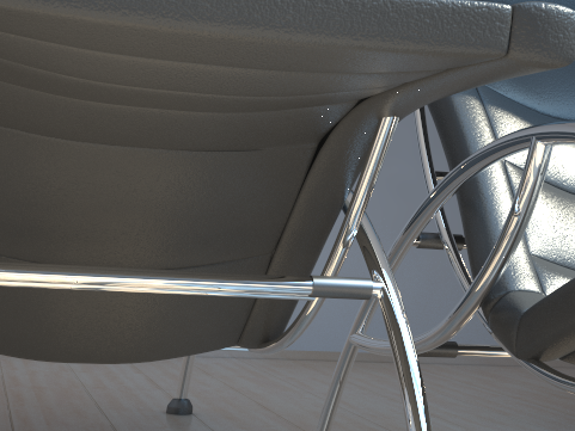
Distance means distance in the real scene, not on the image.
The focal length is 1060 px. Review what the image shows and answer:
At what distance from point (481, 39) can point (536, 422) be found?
8.03ft

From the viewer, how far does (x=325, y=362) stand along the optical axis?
181 inches

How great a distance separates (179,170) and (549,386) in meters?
3.04

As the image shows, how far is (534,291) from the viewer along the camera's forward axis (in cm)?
174

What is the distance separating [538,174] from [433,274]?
10.8ft

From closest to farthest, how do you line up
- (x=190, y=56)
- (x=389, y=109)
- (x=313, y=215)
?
1. (x=190, y=56)
2. (x=389, y=109)
3. (x=313, y=215)

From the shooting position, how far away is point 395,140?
4.78m

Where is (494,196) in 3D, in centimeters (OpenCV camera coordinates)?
(36, -3, 186)

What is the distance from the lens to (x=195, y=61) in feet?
3.17

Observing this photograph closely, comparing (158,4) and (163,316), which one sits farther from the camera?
(163,316)

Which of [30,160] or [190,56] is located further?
[30,160]

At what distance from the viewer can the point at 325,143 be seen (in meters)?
1.50

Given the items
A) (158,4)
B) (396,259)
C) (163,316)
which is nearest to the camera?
(158,4)

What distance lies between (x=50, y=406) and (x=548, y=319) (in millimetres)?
1746

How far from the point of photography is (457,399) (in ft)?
11.8

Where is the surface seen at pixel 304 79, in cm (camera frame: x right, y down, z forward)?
(2, -13, 104)

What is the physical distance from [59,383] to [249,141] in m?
2.18

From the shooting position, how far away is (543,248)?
1840 mm

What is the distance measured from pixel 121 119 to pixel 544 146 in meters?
0.62

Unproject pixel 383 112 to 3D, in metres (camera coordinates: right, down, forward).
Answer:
(0.12, -0.13, 1.36)

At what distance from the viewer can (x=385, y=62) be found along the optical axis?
95 cm

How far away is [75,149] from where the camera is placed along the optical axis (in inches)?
55.3
